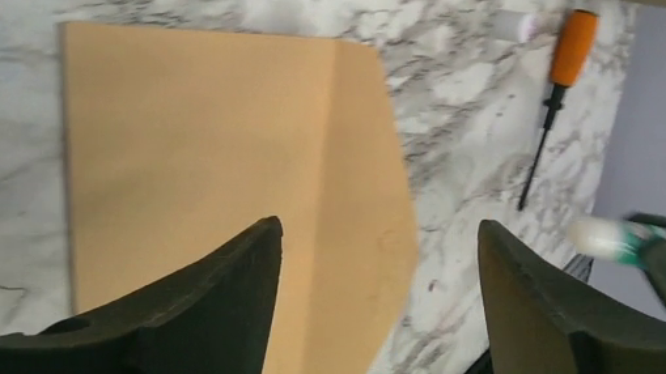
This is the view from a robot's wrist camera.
The gap between the jaw tips and the orange-handled screwdriver is about 35 cm.
